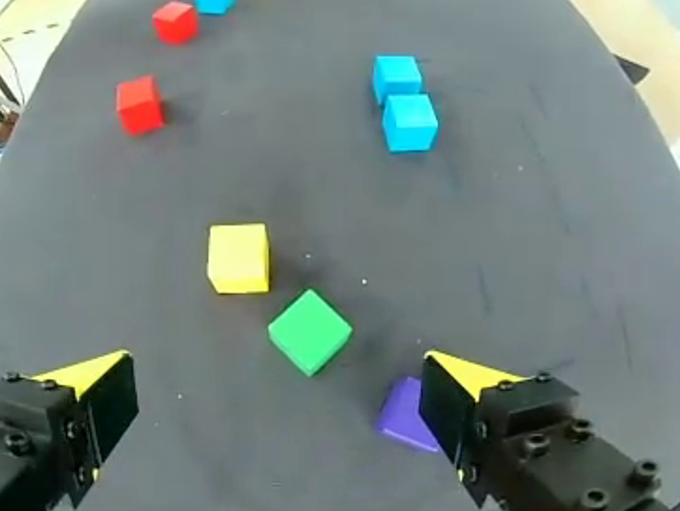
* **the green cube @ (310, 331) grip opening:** 3.3cm
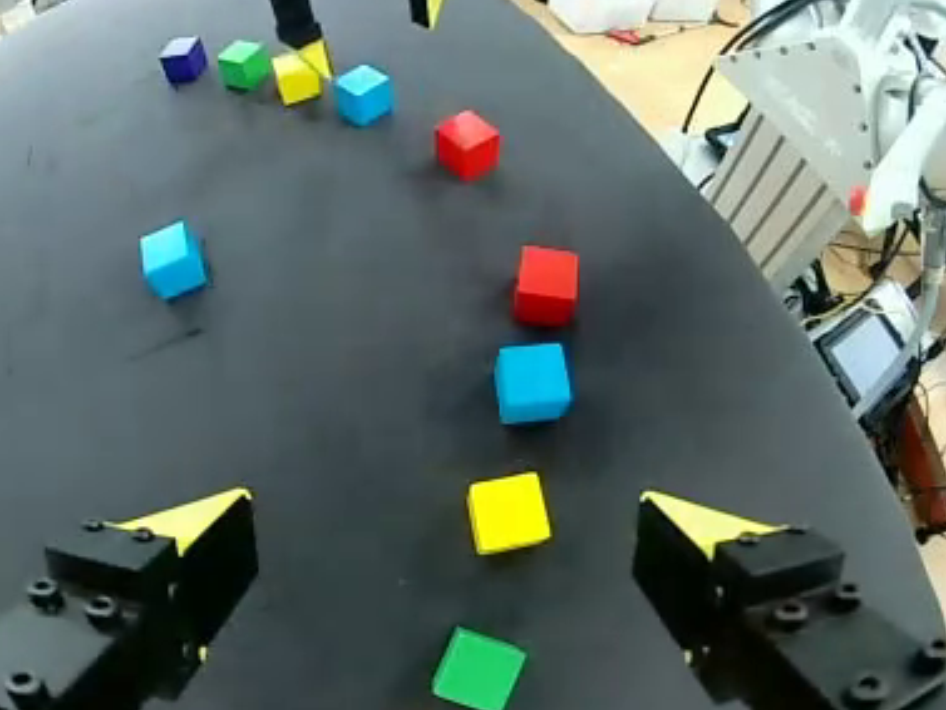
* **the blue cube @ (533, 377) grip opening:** 3.4cm
